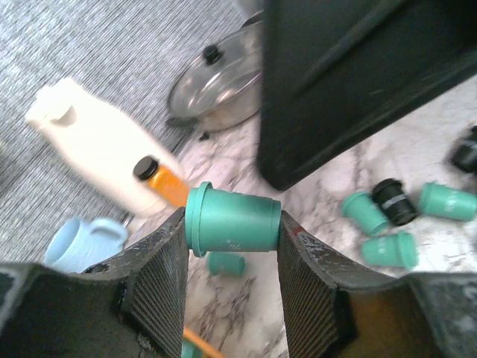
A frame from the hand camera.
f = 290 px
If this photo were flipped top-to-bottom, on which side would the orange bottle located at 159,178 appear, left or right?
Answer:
left
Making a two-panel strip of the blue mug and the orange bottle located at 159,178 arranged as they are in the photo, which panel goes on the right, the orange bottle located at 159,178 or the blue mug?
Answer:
the orange bottle
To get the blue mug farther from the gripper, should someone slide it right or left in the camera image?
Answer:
left
